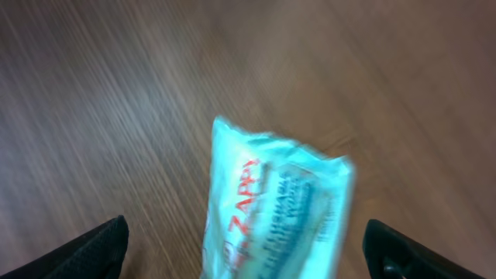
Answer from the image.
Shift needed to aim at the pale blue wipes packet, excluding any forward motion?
1.5cm to the right, 1.1cm up
